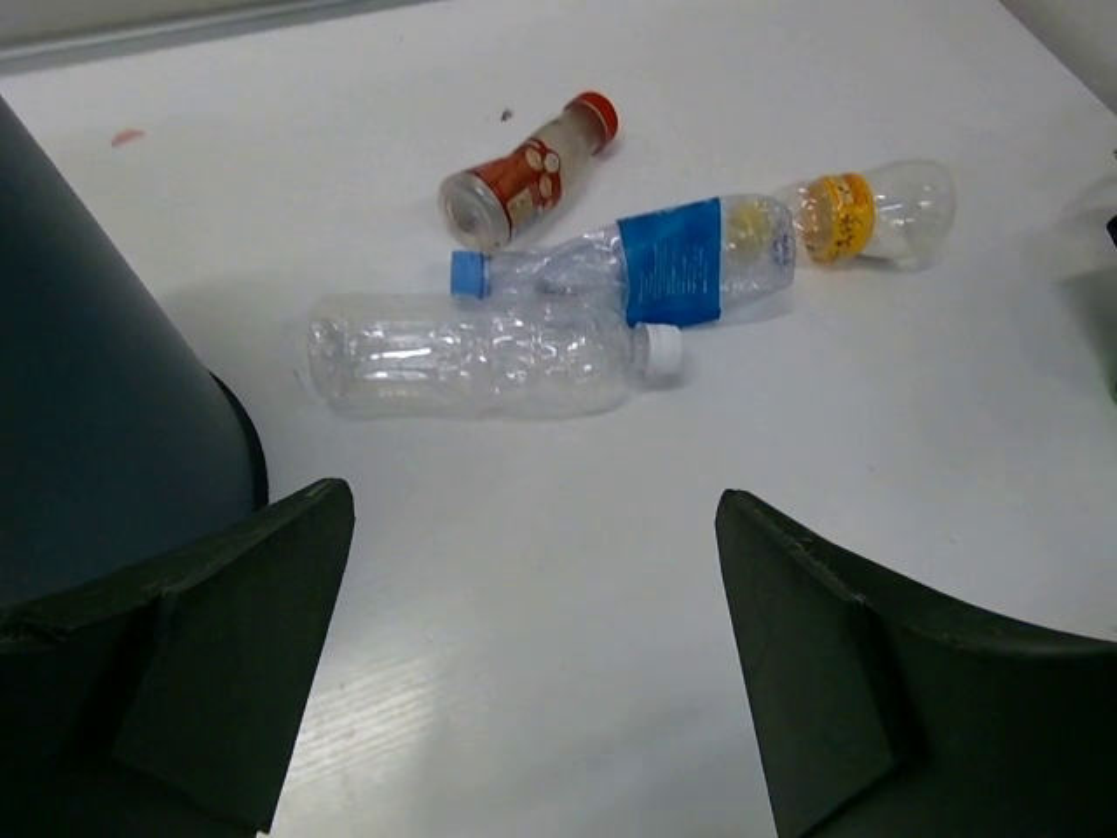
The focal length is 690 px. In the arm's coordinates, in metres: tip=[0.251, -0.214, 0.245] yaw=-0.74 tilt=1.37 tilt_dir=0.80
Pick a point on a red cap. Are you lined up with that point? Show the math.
Red cap: pixel (590, 100)
Spot straight below the gripper: (487, 665)
Offset right in the picture ≈ 0.050 m
Offset up in the picture ≈ 0.378 m
Picture right, in the arm's axes = (cos(yaw), sin(yaw)) = (cos(-0.74), sin(-0.74)) = (0.738, -0.674)
Picture up, in the arm's axes = (-sin(yaw), cos(yaw)) = (0.674, 0.738)
Move = offset right × picture right + offset up × picture up = 0.050 × (0.738, -0.674) + 0.378 × (0.674, 0.738) = (0.292, 0.245) m
Goal = tip + move = (0.251, -0.214) + (0.292, 0.245) = (0.543, 0.031) m
Length of the move = √(0.292² + 0.245²) = 0.381 m
Lined up (within 0.02 m)? 0.381 ≥ 0.02, so no
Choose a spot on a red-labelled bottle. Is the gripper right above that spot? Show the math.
Red-labelled bottle: pixel (494, 199)
Spot straight below the gripper: (487, 665)
Offset right in the picture ≈ -0.012 m
Offset up in the picture ≈ 0.264 m
Picture right, in the arm's axes = (cos(yaw), sin(yaw)) = (cos(-0.74), sin(-0.74)) = (0.738, -0.674)
Picture up, in the arm's axes = (-sin(yaw), cos(yaw)) = (0.674, 0.738)
Move = offset right × picture right + offset up × picture up = -0.012 × (0.738, -0.674) + 0.264 × (0.674, 0.738) = (0.169, 0.203) m
Goal = tip + move = (0.251, -0.214) + (0.169, 0.203) = (0.420, -0.011) m
Length of the move = √(0.169² + 0.203²) = 0.264 m
Lined up (within 0.02 m)? 0.264 ≥ 0.02, so no
